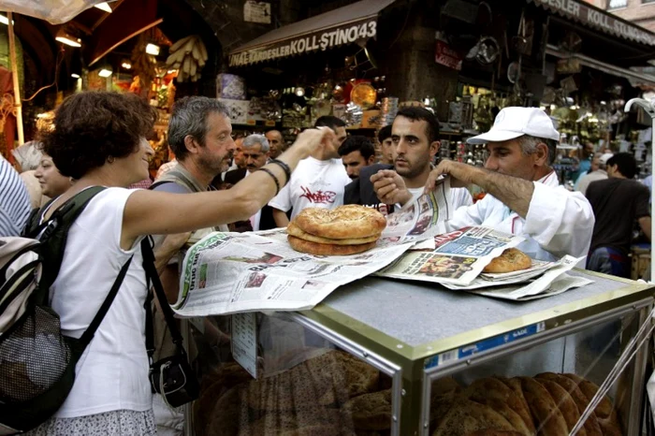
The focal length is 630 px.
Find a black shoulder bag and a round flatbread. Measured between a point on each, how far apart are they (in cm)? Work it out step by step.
Black shoulder bag: at (175, 365), depth ≈ 151.9 cm
Round flatbread: at (342, 222), depth ≈ 150.3 cm
Gap in the image plane ≈ 52.9 cm
Depth gap = 151.9 - 150.3 = 1.6 cm
Straight-line distance = √(gap in the image plane² + depth gap²) = √(52.9² + 1.6²) = 52.9 cm
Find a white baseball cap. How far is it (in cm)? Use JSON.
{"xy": [518, 126], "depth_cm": 196.7}
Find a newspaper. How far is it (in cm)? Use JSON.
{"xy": [290, 268], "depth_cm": 138.2}
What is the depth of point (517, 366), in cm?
139.8
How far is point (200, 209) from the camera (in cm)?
136.5
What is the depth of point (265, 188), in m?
1.454
